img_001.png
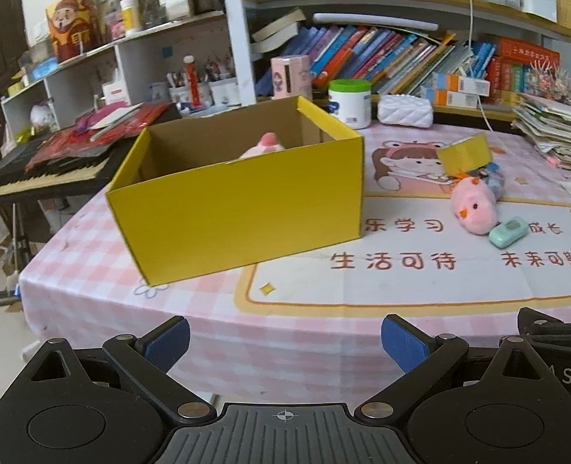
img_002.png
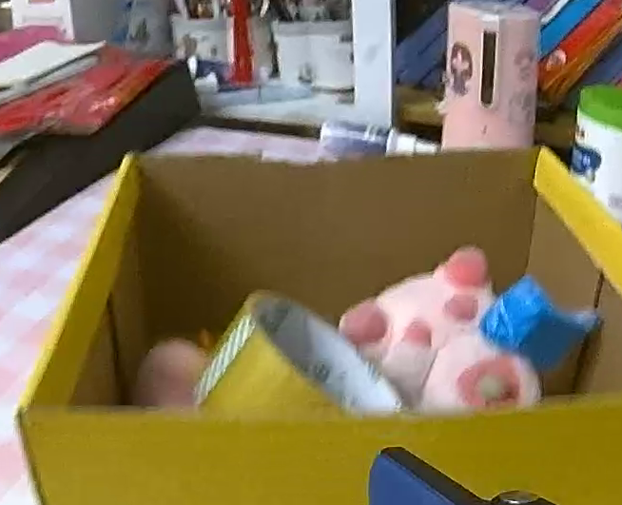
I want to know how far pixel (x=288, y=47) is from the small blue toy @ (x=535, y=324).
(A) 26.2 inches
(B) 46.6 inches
(A) 26.2 inches
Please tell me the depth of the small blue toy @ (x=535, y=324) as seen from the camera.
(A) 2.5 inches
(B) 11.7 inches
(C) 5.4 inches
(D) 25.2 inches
(B) 11.7 inches
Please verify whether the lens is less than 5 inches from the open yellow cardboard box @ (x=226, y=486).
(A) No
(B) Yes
(A) No
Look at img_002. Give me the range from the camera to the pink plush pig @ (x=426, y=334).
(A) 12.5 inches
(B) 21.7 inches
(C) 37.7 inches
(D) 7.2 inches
(A) 12.5 inches
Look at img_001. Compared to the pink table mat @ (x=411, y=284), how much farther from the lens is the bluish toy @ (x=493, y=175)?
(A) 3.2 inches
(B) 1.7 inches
(A) 3.2 inches
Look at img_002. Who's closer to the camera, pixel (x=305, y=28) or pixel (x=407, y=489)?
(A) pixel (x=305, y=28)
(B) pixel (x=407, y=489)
(B) pixel (x=407, y=489)
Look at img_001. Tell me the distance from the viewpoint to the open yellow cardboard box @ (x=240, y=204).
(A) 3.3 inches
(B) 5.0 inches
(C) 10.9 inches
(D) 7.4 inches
(C) 10.9 inches
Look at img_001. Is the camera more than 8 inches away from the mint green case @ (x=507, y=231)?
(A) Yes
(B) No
(A) Yes
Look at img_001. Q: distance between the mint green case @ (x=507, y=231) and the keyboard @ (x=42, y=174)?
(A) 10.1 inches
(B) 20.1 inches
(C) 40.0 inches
(C) 40.0 inches
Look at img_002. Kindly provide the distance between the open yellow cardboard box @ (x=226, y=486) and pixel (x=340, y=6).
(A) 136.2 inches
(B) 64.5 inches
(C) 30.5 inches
(C) 30.5 inches
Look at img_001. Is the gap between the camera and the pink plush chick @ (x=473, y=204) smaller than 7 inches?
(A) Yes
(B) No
(B) No
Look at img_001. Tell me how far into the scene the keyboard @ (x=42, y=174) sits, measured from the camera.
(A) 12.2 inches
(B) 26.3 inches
(B) 26.3 inches
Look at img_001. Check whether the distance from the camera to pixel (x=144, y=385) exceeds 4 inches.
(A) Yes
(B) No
(B) No
